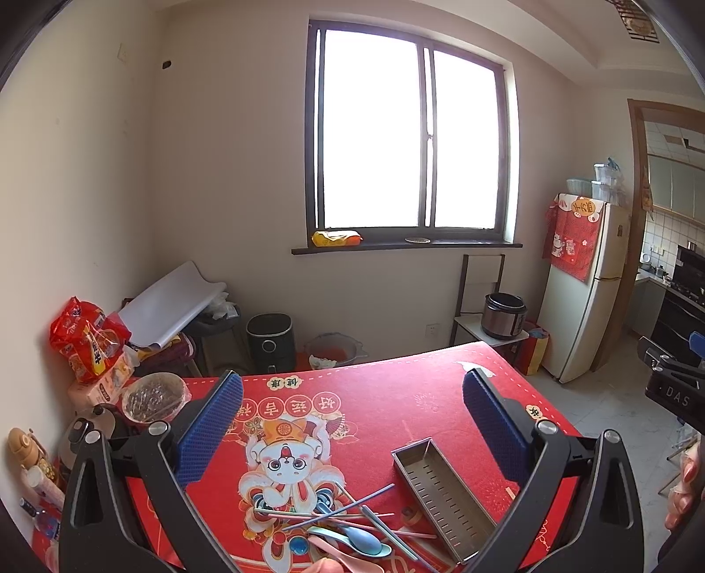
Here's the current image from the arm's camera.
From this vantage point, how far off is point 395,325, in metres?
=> That's 1.654 metres.
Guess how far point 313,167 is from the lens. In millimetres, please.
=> I'd estimate 1298 millimetres.
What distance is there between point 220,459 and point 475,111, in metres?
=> Best guess: 2.171 metres.
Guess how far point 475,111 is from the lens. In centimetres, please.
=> 139.2 centimetres.
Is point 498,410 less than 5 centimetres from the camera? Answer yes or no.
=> No
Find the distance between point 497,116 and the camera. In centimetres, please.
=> Approximately 142.0 centimetres.
